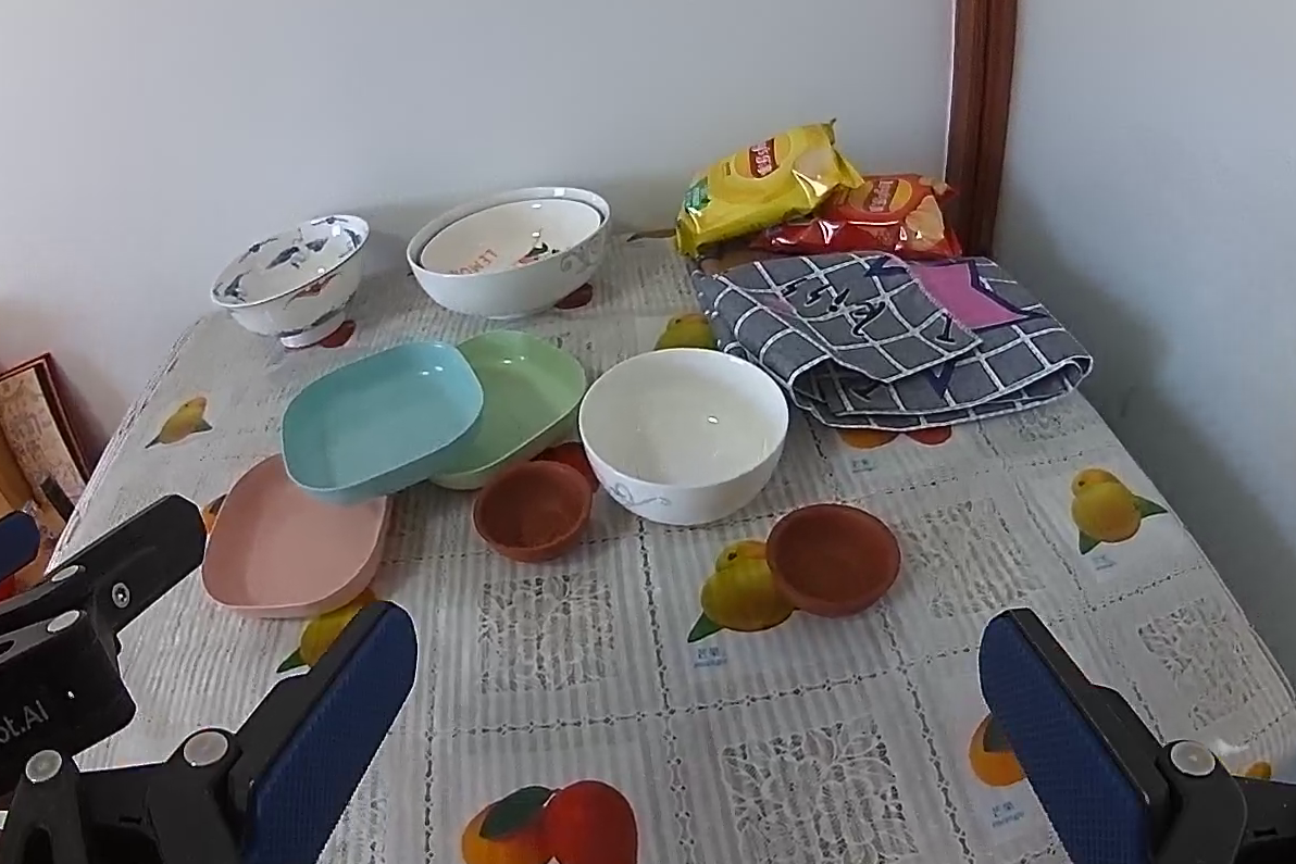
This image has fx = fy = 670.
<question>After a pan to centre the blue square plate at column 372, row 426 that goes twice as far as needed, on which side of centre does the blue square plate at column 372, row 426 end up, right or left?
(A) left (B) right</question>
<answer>(B) right</answer>
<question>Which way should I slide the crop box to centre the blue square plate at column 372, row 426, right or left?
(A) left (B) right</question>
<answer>(A) left</answer>
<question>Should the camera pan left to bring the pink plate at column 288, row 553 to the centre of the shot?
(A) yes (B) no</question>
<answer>(A) yes</answer>
